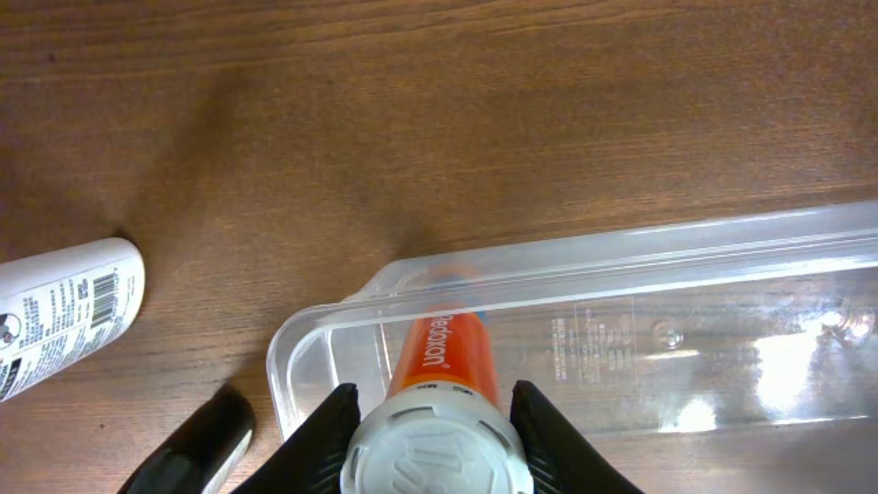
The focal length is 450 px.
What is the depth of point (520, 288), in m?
0.129
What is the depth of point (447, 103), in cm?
21.3
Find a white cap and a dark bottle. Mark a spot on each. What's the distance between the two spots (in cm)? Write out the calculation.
White cap: pixel (434, 443), depth ≈ 7.8 cm
Dark bottle: pixel (190, 464), depth ≈ 20.5 cm
Gap in the image plane ≈ 13.3 cm
Depth gap = 20.5 - 7.8 = 12.7 cm
Distance = √(gap in the image plane² + depth gap²) = √(13.3² + 12.7²) = 18.4 cm
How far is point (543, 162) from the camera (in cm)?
21.6
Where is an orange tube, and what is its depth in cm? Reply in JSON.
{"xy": [446, 356], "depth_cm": 10.2}
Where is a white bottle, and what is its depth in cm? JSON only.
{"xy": [72, 288], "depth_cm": 19.3}
